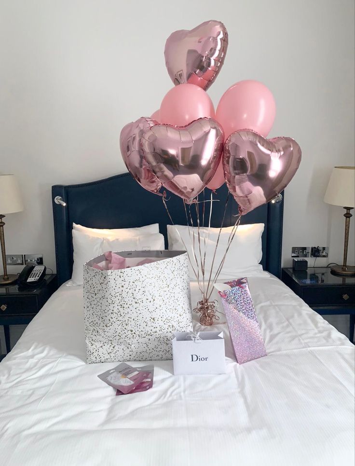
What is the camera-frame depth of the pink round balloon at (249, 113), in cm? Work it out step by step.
Opposite edges: (215, 110), (275, 110)
Real size across the view ≈ 23.7 cm
Size in the image = 275 − 215 = 60 px
Focal length ≈ 420 px
Depth = focal length × real size / size in the image = 420 × 23.7 / 60 = 165.9 cm
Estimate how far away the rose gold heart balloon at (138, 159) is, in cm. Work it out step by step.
Opposite edges: (142, 117), (151, 192)
Real size across the view ≈ 31.7 cm
Size in the image = √((151 − 142)² + (192 − 117)²) = 76 px
Depth = focal length × real size / size in the image = 420 × 31.7 / 76 = 175.2 cm
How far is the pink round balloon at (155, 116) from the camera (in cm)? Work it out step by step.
Opposite edges: (158, 109), (158, 122)
Real size across the view ≈ 6.2 cm
Size in the image = 122 − 109 = 13 px
Depth = focal length × real size / size in the image = 420 × 6.2 / 13 = 200.3 cm
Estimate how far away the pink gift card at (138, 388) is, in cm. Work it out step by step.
Opposite edges: (116, 391), (153, 383)
Real size across the view ≈ 12.9 cm
Size in the image = √((153 − 116)² + (391 − 383)²) = 38 px
Depth = focal length × real size / size in the image = 420 × 12.9 / 38 = 142.6 cm
